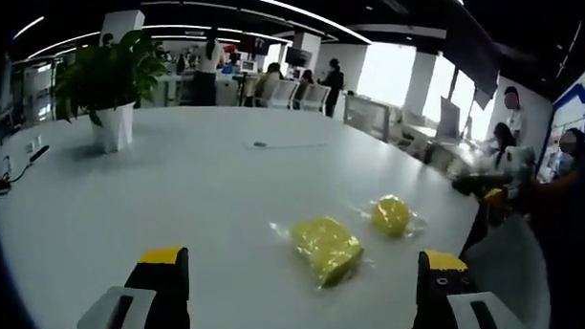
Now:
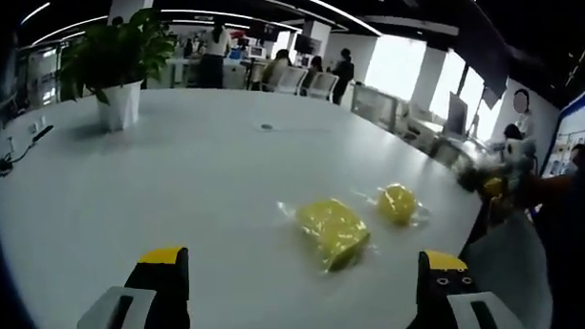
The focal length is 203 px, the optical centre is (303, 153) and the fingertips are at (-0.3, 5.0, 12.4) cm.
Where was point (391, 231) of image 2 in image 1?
[386, 244]
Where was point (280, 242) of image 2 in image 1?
[274, 261]
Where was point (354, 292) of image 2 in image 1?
[349, 306]
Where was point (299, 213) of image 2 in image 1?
[293, 233]
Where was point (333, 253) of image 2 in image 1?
[325, 271]
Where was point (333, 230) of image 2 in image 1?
[326, 247]
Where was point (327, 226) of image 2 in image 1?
[320, 244]
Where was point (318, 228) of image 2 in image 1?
[310, 247]
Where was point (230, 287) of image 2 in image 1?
[227, 306]
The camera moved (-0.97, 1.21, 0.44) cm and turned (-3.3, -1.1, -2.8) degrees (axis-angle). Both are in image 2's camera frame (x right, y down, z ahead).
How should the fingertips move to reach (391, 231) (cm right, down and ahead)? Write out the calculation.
Same point in image 1: (386, 244)
Lens distortion: too large to triangulate
Depth ≈ 31.5 cm
Right of the camera ≈ 15.6 cm
Down from the camera ≈ 13.9 cm
Offset = (right, down, depth) - fingertips = (15.6, 13.9, 31.5) - (-0.3, 5.0, 12.4) = (15.9, 8.9, 19.1) cm
Would closing now pinch that exact spot? no
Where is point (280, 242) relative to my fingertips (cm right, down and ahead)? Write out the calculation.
Same point in image 1: (274, 261)
Lens distortion: too large to triangulate
Depth ≈ 25.2 cm
Right of the camera ≈ -3.1 cm
Down from the camera ≈ 12.0 cm
Offset = (right, down, depth) - fingertips = (-3.1, 12.0, 25.2) - (-0.3, 5.0, 12.4) = (-2.8, 7.0, 12.8) cm
Would closing now pinch that exact spot? no
